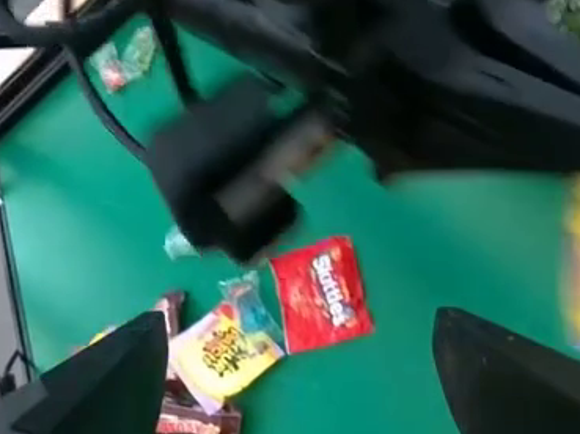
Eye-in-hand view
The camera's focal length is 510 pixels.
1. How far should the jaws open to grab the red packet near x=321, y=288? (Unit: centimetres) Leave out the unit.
7.0
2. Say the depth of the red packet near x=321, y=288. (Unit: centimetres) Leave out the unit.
41.6
